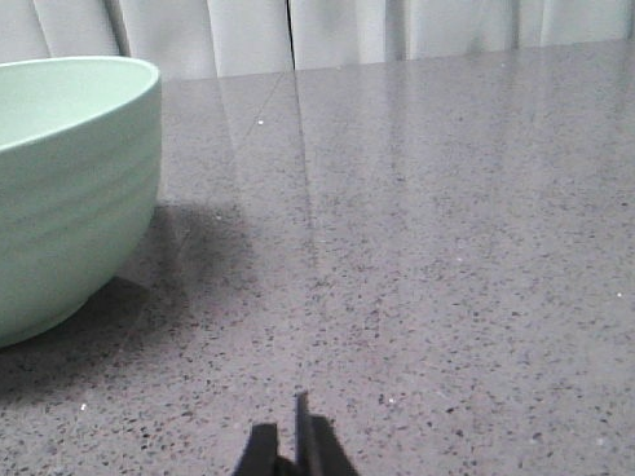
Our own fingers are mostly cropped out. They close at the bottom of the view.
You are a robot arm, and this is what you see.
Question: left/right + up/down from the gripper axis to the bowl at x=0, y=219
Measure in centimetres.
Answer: 9.6 left and 2.0 up

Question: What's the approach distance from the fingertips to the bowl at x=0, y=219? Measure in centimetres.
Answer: 10.8

